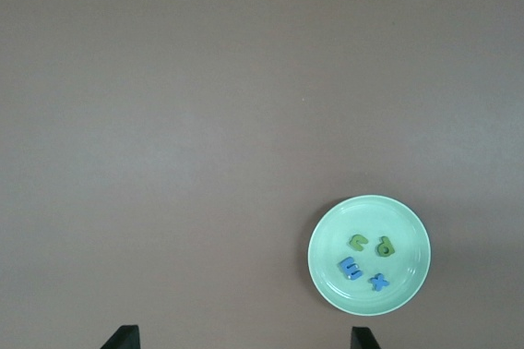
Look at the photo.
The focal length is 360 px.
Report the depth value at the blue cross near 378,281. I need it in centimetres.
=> 59.8 centimetres.
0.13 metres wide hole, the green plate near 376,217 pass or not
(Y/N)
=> N.
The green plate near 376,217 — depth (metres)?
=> 0.594 metres.
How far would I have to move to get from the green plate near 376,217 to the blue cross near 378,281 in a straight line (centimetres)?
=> 10.7 centimetres.
